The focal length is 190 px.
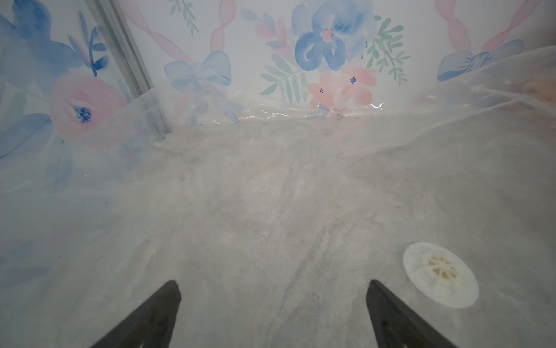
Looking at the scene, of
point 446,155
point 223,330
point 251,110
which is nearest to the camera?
point 223,330

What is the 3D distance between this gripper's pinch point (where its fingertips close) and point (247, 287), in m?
0.100

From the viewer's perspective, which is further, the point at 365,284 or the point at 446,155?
the point at 446,155

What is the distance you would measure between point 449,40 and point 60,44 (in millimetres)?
656

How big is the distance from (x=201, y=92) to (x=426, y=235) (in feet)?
1.525

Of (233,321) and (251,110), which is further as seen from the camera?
(251,110)

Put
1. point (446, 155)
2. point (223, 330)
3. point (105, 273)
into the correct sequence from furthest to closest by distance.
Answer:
point (446, 155)
point (105, 273)
point (223, 330)

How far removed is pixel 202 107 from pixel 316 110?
266mm

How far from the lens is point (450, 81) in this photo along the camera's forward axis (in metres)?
0.406

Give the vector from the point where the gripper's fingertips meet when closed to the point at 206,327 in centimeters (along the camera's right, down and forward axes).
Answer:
(-5.6, 6.5, 6.5)

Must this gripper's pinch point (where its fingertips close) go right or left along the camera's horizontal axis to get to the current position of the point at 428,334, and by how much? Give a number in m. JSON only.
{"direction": "right", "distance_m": 0.049}

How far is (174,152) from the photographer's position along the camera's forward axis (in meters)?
0.370

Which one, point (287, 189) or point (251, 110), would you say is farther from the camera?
point (251, 110)

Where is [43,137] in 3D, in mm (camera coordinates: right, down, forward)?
(-314, -51, 264)

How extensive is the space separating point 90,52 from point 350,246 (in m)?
0.496

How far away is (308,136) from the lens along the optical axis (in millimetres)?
365

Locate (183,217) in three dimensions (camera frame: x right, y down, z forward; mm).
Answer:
(-116, 48, 249)

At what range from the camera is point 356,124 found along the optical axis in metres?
0.383

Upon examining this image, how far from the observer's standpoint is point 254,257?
7.92 inches

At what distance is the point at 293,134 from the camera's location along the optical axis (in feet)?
1.231

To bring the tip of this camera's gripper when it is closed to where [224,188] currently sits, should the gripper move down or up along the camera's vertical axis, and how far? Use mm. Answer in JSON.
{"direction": "up", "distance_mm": 35}

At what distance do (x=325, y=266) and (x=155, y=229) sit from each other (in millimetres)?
202

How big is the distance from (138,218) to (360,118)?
1.369ft

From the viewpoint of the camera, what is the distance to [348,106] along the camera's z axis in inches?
17.26

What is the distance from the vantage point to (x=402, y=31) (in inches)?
14.20

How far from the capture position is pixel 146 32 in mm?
372

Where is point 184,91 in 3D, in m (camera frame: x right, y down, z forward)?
(-0.201, -0.181, 0.438)
